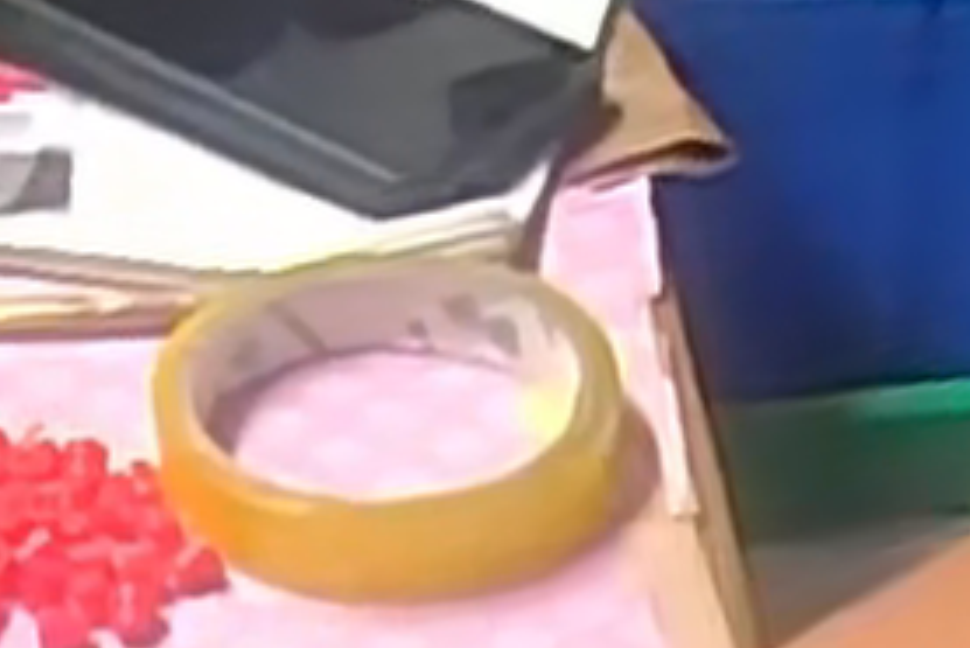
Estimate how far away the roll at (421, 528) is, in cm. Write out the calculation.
Edges: (151, 426), (630, 426)
Real size: about 9.2 cm
Apparent size = 630 - 151 = 479 px
Focal length: about 2730 px
Distance from the camera = focal length * real size / apparent size = 2730 * 9.2 / 479 = 52.4 cm
